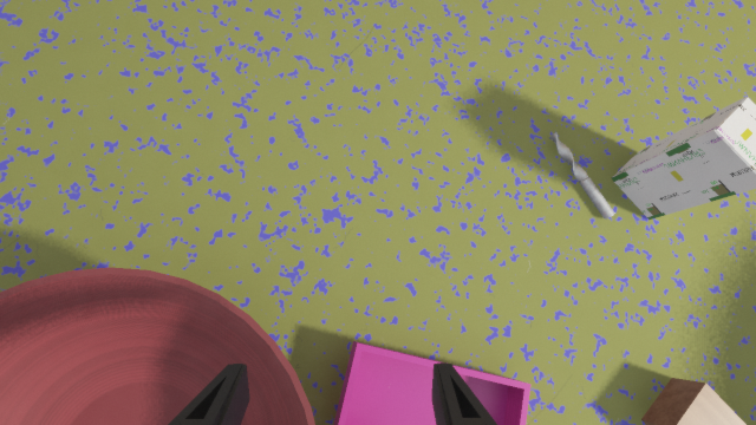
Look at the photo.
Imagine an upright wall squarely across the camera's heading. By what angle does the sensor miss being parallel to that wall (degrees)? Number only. 74
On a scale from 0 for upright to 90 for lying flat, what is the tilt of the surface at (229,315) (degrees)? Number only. 21
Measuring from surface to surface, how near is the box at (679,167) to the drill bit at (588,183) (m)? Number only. 0.018
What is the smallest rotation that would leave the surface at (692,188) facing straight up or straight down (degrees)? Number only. 90
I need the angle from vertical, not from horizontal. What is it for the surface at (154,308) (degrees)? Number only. 37
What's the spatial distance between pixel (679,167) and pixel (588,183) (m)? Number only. 0.054
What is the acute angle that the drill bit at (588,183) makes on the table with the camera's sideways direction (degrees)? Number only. 58
